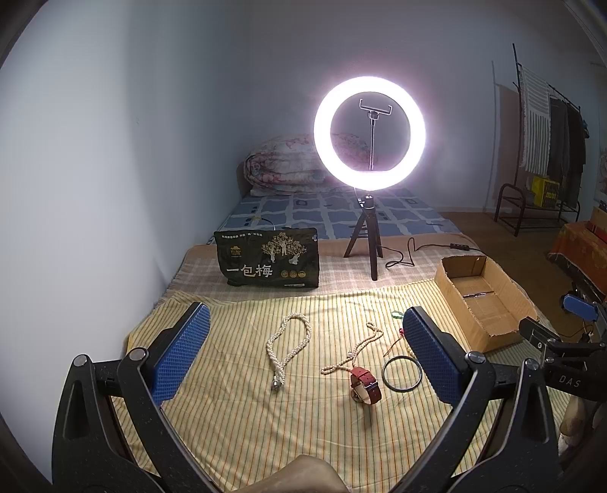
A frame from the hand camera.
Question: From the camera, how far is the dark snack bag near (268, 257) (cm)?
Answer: It's about 52.3 cm away.

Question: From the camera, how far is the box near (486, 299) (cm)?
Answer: It's about 41.9 cm away.

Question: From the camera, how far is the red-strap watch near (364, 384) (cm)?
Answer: It's about 26.1 cm away.

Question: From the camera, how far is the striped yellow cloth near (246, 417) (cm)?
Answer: It's about 26.1 cm away.

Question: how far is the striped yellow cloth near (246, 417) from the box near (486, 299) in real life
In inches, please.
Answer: About 21.8 in apart.

